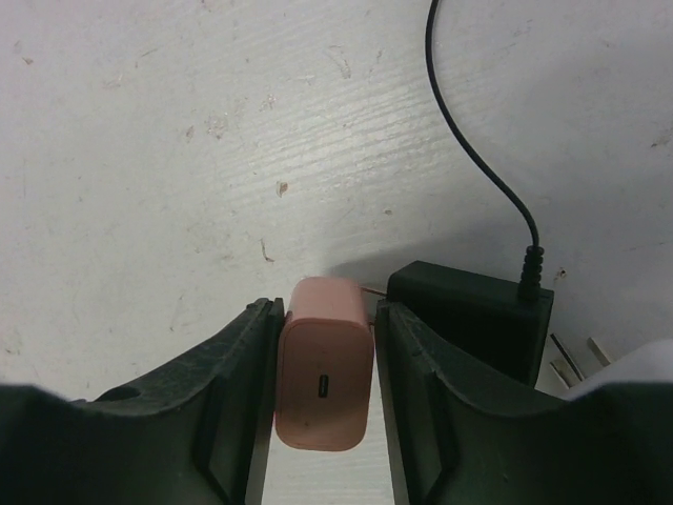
Between the black adapter at (469,310) and the point at (66,79), the one closer to the camera is the black adapter at (469,310).
Measured from the camera, the farther of the pink plug at (324,363) and the point at (73,280) is the point at (73,280).
Measured from the camera, the point at (17,323) is 24.8 cm away.
Along the camera's viewing axis, the point at (455,99) is 15.3 cm out.
In this photo, of the point at (556,269) and the point at (441,369), the one closer to the camera is the point at (441,369).
From the viewpoint of this photo, the point at (283,139) is 17.5 cm away.
